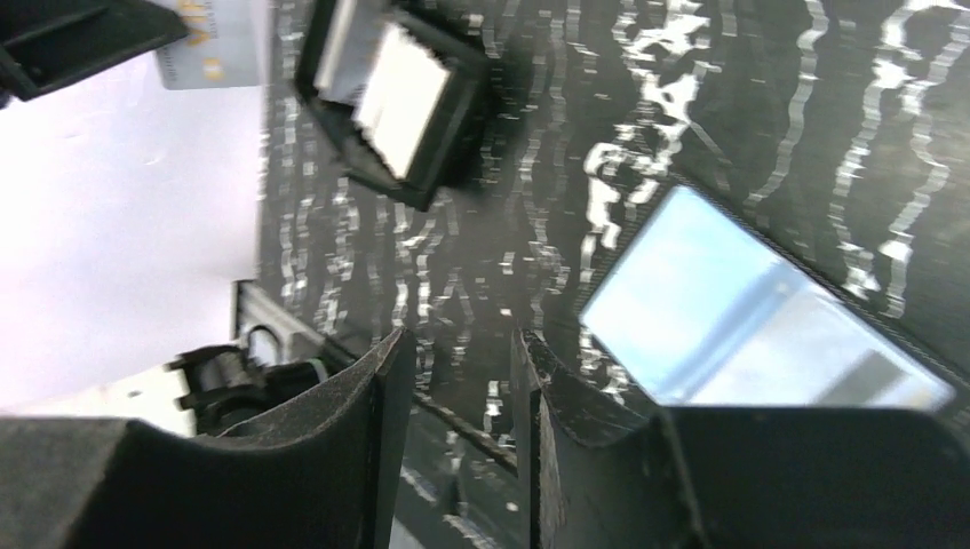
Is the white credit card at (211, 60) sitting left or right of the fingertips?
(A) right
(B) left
(B)
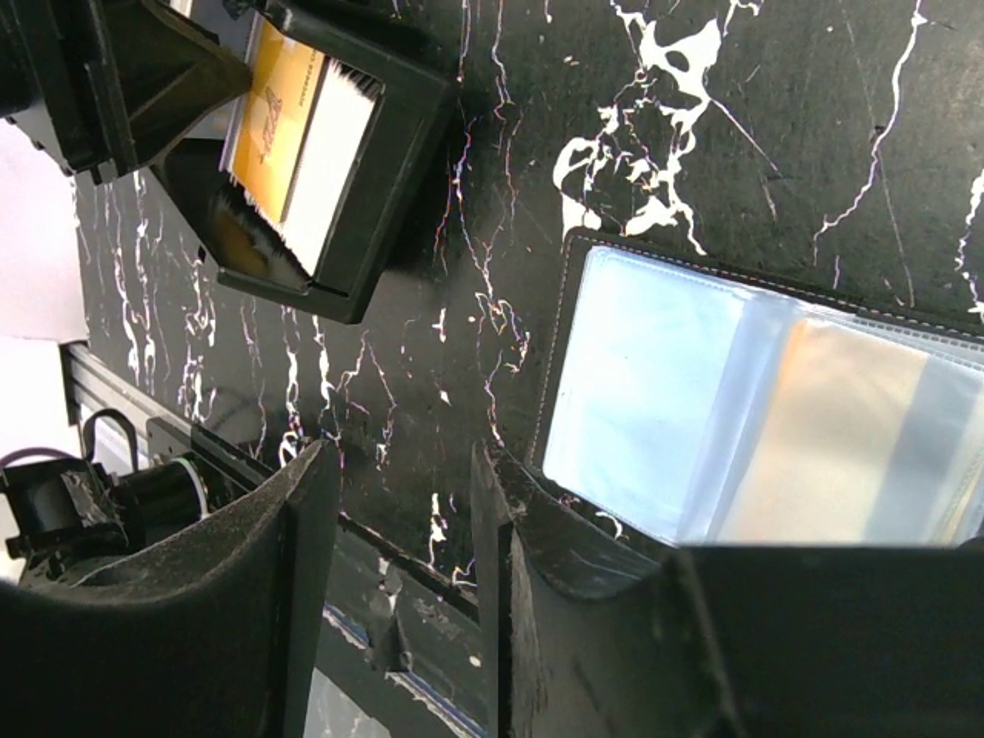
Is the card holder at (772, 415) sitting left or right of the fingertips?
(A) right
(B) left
(A)
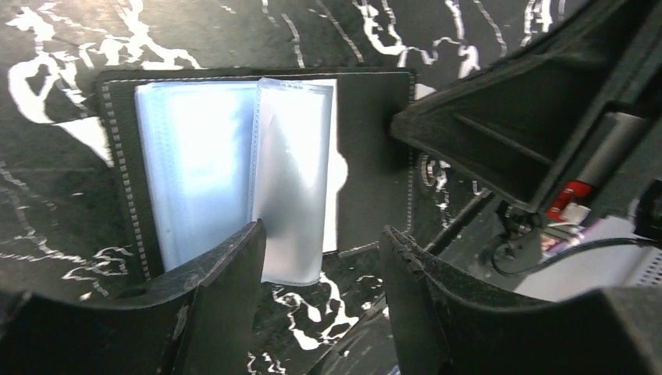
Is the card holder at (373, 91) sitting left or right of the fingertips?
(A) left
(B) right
(B)
